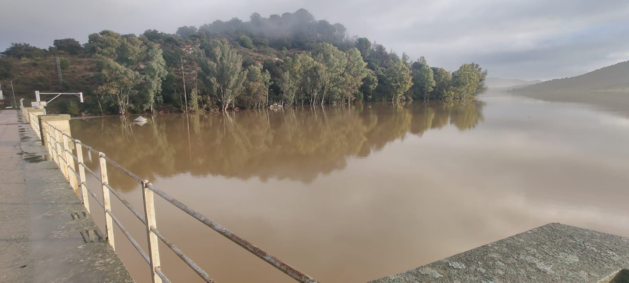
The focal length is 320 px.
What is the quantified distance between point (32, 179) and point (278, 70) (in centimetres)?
3785

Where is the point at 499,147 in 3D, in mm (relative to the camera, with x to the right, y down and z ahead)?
(6762, 209, 11789)

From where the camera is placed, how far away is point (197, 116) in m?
28.6

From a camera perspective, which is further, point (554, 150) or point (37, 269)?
point (554, 150)

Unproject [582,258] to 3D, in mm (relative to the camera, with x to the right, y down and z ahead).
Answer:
(1253, 547, 1505)

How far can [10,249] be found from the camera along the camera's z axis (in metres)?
2.41

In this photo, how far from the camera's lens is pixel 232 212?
6.11 metres

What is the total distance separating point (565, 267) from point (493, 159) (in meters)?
9.48

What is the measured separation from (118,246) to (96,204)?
2.08 m

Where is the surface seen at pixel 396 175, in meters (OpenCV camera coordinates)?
(2.13, 0.87, 8.30)

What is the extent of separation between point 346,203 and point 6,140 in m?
8.57

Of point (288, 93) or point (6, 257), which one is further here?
point (288, 93)

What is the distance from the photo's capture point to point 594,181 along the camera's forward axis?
745cm

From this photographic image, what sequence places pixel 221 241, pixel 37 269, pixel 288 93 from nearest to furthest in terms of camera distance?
pixel 37 269, pixel 221 241, pixel 288 93

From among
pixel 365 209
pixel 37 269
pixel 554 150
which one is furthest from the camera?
pixel 554 150

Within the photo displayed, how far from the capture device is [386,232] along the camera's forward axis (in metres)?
5.14

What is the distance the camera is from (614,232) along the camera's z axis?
16.2ft

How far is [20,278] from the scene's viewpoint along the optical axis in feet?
6.73

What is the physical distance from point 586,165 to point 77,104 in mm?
34956

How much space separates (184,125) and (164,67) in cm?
1598

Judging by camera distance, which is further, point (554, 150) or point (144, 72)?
point (144, 72)

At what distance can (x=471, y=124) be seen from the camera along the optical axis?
19375 mm

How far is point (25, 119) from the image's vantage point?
14703 millimetres
